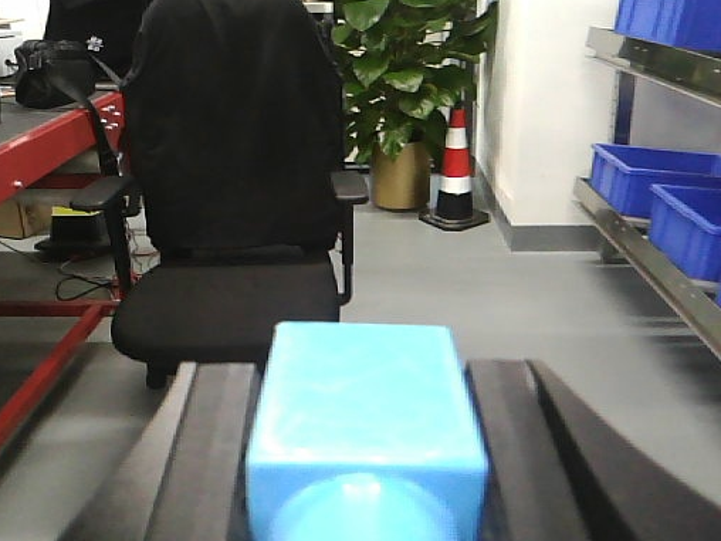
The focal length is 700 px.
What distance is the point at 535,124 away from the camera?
2517mm

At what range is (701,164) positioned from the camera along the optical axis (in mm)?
2313

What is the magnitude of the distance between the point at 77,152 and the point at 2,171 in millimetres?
337

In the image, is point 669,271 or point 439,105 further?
point 439,105

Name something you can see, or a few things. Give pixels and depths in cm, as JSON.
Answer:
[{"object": "light blue block", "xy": [365, 430], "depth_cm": 8.7}]

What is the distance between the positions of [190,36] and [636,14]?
1.19 m

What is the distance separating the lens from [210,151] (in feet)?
5.62

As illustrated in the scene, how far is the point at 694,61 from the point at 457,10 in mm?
1435

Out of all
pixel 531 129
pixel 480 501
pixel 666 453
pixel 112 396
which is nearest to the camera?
pixel 480 501

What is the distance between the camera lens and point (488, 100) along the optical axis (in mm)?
3030

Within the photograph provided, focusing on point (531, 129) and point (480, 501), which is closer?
point (480, 501)

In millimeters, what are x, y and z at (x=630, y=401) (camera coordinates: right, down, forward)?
(696, 335, 1853)

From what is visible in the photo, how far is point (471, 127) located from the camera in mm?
3319

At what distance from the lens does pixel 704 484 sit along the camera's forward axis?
1590 millimetres

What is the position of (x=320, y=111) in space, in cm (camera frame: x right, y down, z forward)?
(-10.0, -39.4, 171.9)

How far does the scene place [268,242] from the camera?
1.76 metres

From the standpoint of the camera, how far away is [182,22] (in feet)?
5.43

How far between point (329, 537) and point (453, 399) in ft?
0.09
